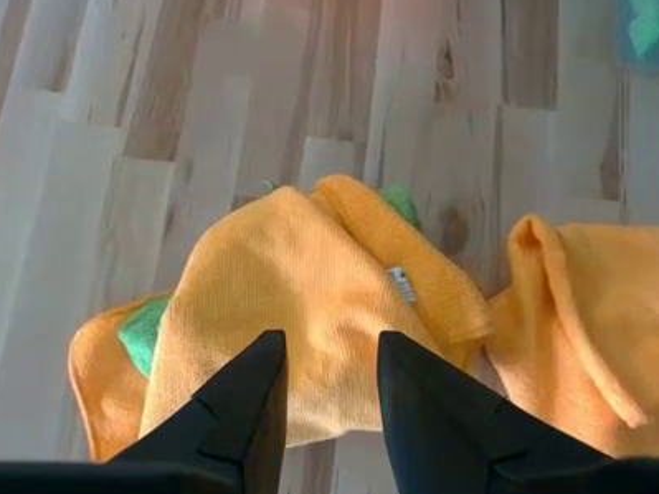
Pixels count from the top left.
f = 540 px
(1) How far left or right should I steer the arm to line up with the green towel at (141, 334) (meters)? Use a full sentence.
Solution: The side-to-side move that centers the gripper on the green towel at (141, 334) is 0.101 m to the left.
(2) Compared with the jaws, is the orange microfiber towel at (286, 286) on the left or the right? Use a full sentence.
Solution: Compared with the jaws, the orange microfiber towel at (286, 286) is off to the left.
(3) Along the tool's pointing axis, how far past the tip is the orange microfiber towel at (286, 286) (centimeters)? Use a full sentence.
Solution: Measured along the approach axis, the fingertips are short of the orange microfiber towel at (286, 286) by 18.7 cm.
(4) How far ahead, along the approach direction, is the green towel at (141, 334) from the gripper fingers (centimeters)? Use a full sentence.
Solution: Looking down the gripper's axis, the fingertips are behind the green towel at (141, 334) by 19.4 cm.
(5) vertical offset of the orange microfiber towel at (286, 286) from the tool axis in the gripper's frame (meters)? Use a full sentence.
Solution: For the arm to point straight at the orange microfiber towel at (286, 286), its up/down shift in the gripper's frame is 0.060 m down.
